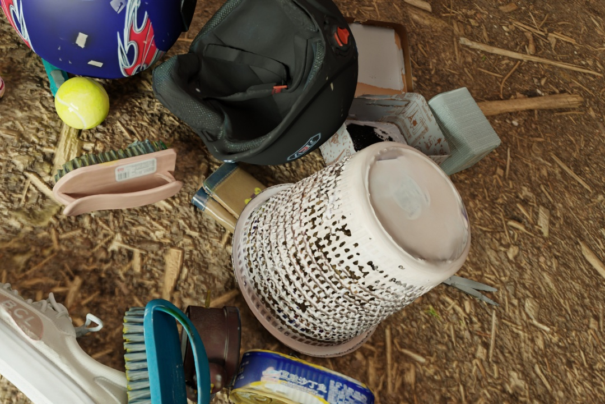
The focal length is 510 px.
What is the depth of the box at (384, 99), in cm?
80.2
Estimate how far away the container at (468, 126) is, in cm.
84.1
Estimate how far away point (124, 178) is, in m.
0.574
